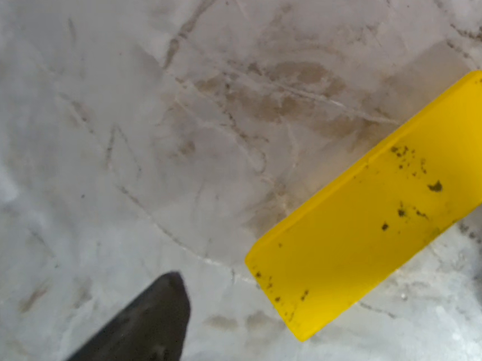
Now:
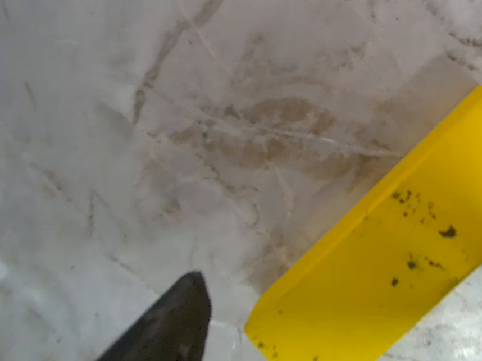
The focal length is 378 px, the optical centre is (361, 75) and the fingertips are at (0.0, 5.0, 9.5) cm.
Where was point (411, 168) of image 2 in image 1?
[410, 128]
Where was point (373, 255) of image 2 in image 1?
[369, 201]
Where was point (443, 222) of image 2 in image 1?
[432, 177]
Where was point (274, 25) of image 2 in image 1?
out of view
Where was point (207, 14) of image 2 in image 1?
out of view
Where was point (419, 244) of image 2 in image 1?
[409, 195]
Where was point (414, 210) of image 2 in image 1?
[408, 164]
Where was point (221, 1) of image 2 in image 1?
out of view
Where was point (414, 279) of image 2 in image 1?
[402, 225]
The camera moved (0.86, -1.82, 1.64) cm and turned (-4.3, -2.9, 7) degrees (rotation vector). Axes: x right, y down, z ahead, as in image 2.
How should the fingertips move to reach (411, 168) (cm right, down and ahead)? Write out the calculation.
Same point in image 1: (410, 128)
Lens distortion: small
With the camera's turn undone = (410, 128) rotated by (4.3, 2.9, -7) degrees = (434, 92)
Shift in y = 92 - 168 = -76 px
Pixels from centre = 92 - 75 = 17 px
Depth = (focal length * move down - pixels from centre * move ahead) / shift = (378 * (-1.82) - 17 * 1.64) / (-76) = (-687.96 - 27.88) / (-76) = -715.84 / (-76) = 9.4 cm
Right of the camera = (x - centre x) * depth / focal length = (411 - 361) * 9.4 / 378 = 1.2 cm
Down from the camera = (y - centre y) * depth / focal length = (168 - 75) * 9.4 / 378 = 2.3 cm
Offset = (right, down, depth) - fingertips = (1.2, 2.3, 9.4) - (0.0, 5.0, 9.5) = (1.2, -2.7, -0.1) cm
Is that point where the fingertips would close? no
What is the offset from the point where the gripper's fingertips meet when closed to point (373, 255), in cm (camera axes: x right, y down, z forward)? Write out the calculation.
Same point in image 1: (369, 201)
Lens distortion: small
With the camera's turn undone = (369, 201) rotated by (4.3, 2.9, -7) degrees = (401, 168)
Shift in y = 168 - 255 = -87 px
Pixels from centre = 168 - 75 = 93 px
Depth = (focal length * move down - pixels from centre * move ahead) / shift = (378 * (-1.82) - 93 * 1.64) / (-87) = (-687.96 - 152.52) / (-87) = -840.48 / (-87) = 9.7 cm
Right of the camera ~ 0.3 cm
Down from the camera ~ 4.3 cm
Offset = (right, down, depth) - fingertips = (0.3, 4.3, 9.7) - (0.0, 5.0, 9.5) = (0.3, -0.7, 0.2) cm
Is that point where the fingertips would close? yes
